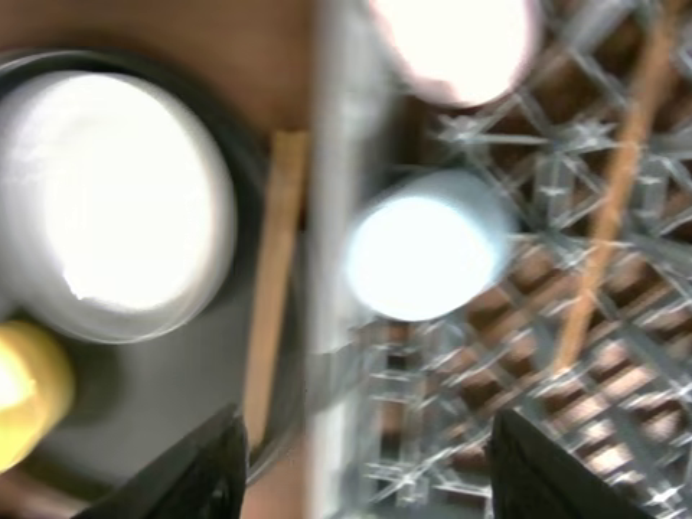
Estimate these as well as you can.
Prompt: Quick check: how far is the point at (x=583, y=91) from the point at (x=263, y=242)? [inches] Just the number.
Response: 8.7

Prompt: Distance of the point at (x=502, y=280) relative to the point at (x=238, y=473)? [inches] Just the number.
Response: 9.1

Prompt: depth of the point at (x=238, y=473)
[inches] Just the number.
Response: 3.7

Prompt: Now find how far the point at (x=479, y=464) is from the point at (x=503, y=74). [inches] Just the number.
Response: 9.7

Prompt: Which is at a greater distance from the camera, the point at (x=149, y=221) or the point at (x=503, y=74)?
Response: point at (x=149, y=221)

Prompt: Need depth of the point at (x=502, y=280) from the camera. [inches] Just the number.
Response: 11.4

